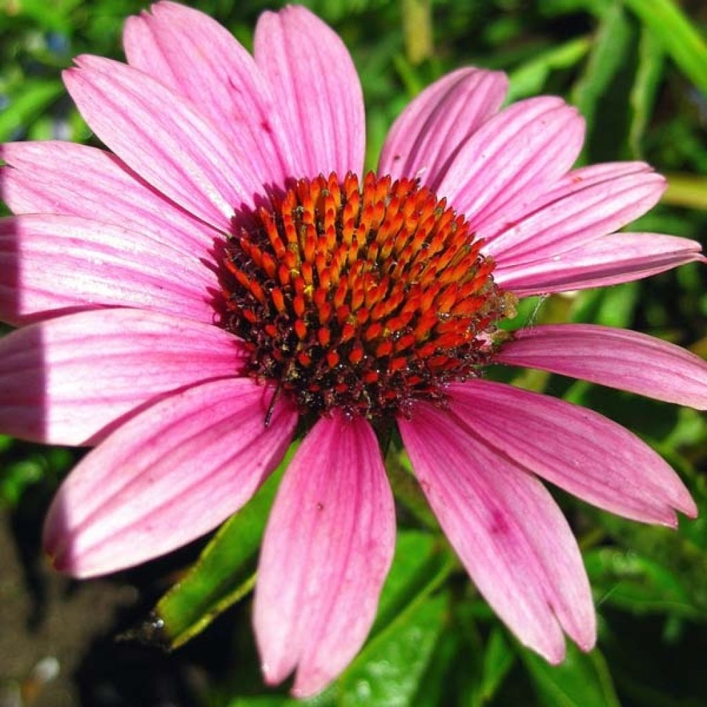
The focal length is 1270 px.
I need to know: is the spot at pixel <163, 173> nearer the camera than the curled petal @ <324, 555> is? no
distance camera the green leaf @ <221, 567>
(Unit: inches) about 6 in
Report the depth value at the spiky orange center cone @ <362, 295>. (Unit: inches) about 7 in
Any idea how far the spiky orange center cone @ <362, 295> is from the spot at pixel <459, 442> in inches? about 1 in
What is the depth value of the spot at pixel <41, 257> in inches? about 6 in
Does the spot at pixel <459, 442> fall at a range of less than 4 in from the camera? no
